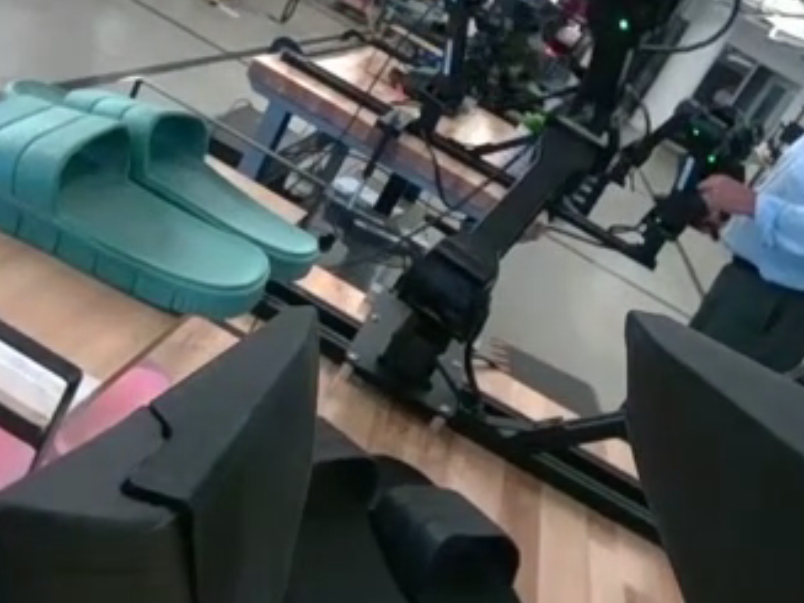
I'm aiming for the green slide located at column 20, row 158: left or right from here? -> Left
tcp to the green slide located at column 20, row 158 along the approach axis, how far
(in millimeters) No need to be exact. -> 353 mm
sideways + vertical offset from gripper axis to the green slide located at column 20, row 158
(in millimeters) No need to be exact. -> Left 243 mm / down 76 mm
